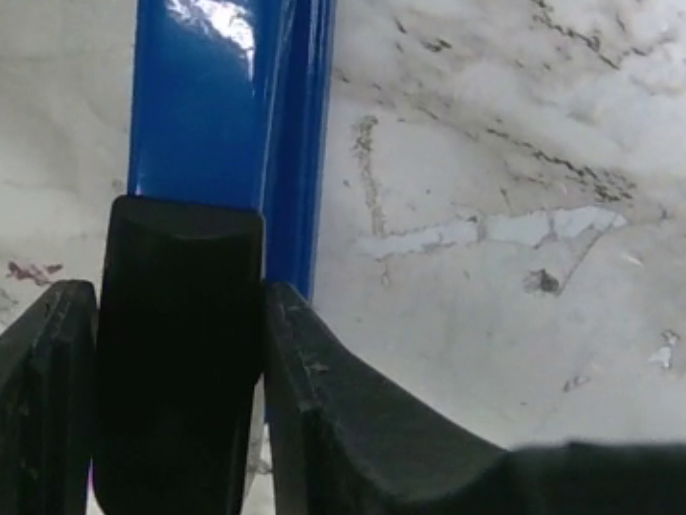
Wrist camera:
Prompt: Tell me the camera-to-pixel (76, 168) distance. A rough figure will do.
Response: I'd say 18 cm.

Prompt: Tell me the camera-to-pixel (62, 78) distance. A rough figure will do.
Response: I'd say 18 cm.

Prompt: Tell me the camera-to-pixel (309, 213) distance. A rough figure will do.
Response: I'd say 16 cm.

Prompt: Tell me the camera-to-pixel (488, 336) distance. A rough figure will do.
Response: I'd say 19 cm.

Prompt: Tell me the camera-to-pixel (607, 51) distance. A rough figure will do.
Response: I'd say 17 cm.

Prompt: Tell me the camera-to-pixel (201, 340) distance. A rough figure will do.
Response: I'd say 13 cm.

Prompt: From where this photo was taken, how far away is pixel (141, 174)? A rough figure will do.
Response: About 13 cm from the camera.

